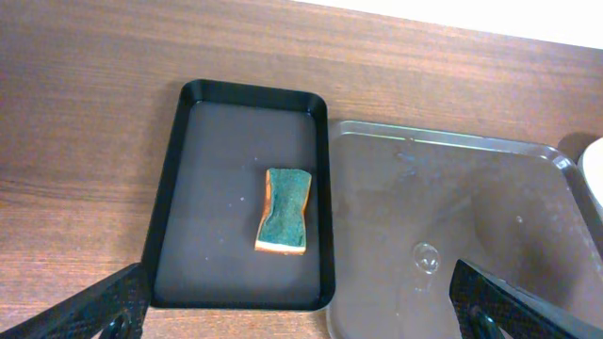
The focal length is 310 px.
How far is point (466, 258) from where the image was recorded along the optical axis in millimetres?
386

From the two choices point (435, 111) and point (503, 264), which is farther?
point (435, 111)

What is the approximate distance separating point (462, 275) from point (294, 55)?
1.548 ft

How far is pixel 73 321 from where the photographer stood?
0.211 feet

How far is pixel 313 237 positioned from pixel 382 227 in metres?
0.092

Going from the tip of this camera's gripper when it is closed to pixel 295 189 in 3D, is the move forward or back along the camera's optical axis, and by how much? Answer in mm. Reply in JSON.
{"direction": "forward", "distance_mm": 259}

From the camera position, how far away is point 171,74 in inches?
17.24

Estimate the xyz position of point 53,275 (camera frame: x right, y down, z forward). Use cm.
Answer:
(-24.4, 10.3, 29.6)

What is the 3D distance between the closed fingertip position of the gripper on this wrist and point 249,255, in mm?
256

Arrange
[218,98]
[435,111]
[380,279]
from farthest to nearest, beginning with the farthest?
[435,111], [218,98], [380,279]

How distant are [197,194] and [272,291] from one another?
14.0 centimetres

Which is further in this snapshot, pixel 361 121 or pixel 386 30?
pixel 386 30

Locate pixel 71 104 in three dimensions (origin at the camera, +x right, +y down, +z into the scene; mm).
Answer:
(-296, -85, 387)

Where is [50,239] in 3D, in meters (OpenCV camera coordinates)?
(-0.259, 0.071, 0.311)

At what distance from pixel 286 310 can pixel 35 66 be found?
45.2 centimetres

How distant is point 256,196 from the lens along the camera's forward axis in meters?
0.371

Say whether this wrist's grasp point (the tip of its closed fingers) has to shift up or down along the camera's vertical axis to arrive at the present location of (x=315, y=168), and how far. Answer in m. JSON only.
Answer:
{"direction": "up", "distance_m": 0.037}

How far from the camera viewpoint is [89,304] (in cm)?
6.9

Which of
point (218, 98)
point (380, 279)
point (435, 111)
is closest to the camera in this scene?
point (380, 279)

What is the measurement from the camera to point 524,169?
0.476m

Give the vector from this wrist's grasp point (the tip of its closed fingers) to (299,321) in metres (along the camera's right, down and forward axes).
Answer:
(-0.003, 0.124, 0.222)

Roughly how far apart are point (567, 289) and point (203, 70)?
1.901ft

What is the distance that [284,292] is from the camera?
32.5 cm

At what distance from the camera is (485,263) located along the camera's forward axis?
0.388m

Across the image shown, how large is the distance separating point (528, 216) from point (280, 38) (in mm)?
470

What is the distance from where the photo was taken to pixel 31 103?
378 millimetres
